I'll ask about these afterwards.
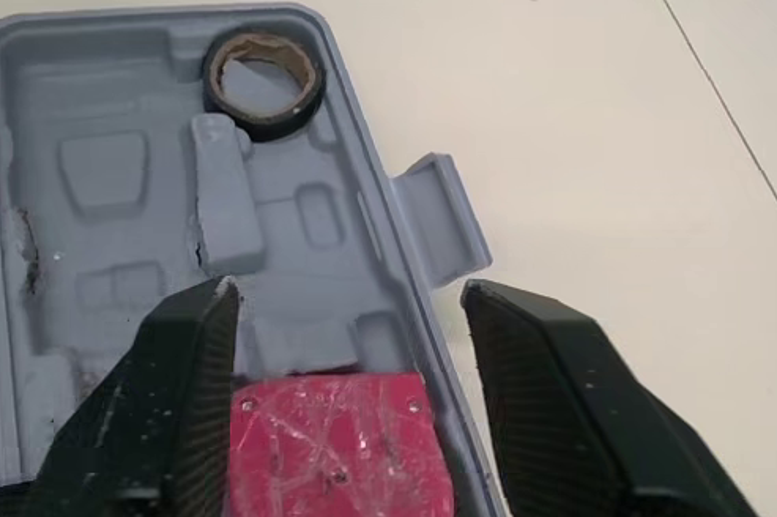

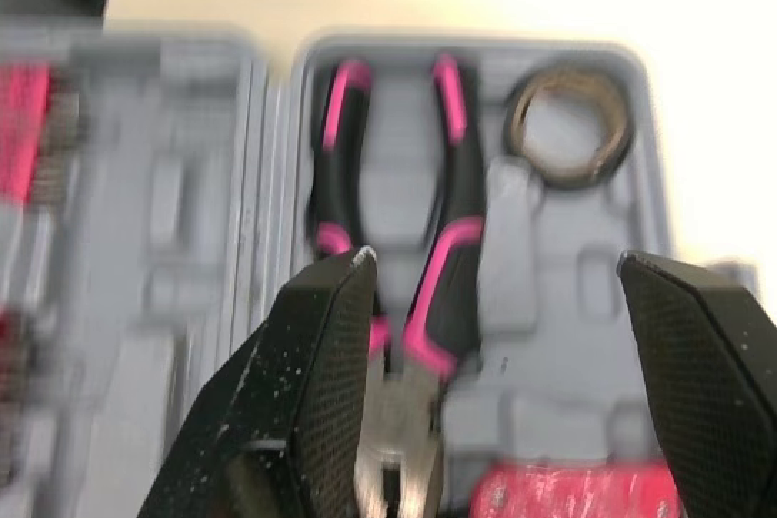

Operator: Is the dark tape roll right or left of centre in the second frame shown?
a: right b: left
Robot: a
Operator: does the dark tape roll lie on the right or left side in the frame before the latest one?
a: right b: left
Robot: b
